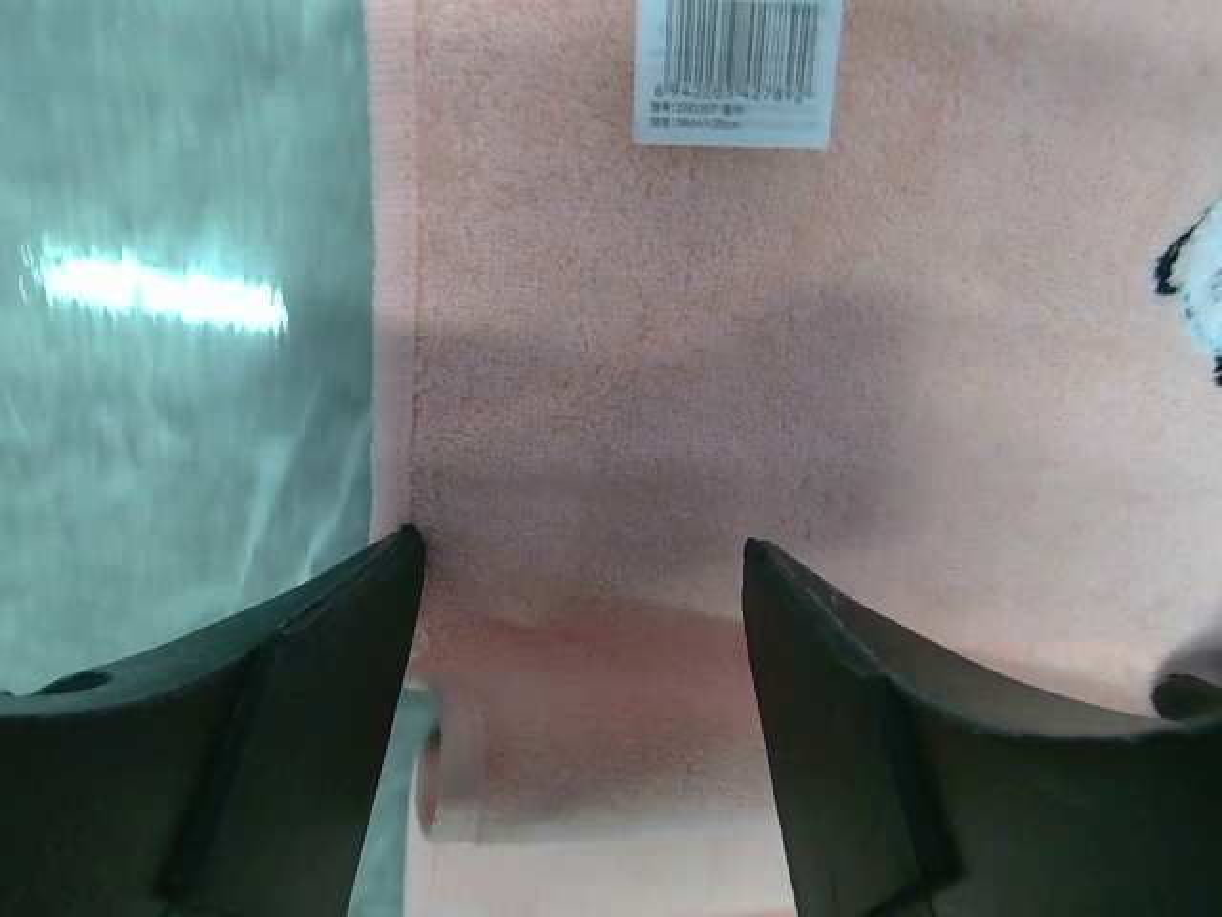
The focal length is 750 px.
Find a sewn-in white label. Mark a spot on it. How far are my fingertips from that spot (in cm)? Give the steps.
Where the fingertips would meet: pixel (578, 552), depth: about 14.9 cm
Sewn-in white label: pixel (732, 71), depth: about 12.0 cm
Forward = object depth - fingertip depth = 12.0 - 14.9 = -2.9 cm
Right of the fingertips: about 2.6 cm
Down from the fingertips: about -8.1 cm
Straight-line distance = sqrt(forward^2 + right^2 + down^2) = sqrt((-2.9)^2 + 2.6^2 + (-8.1)^2) = 9.0 cm
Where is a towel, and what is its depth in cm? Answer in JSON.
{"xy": [888, 354], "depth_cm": 14.9}
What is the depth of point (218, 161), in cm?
11.4
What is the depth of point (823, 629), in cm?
9.6
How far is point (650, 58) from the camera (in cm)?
11.7
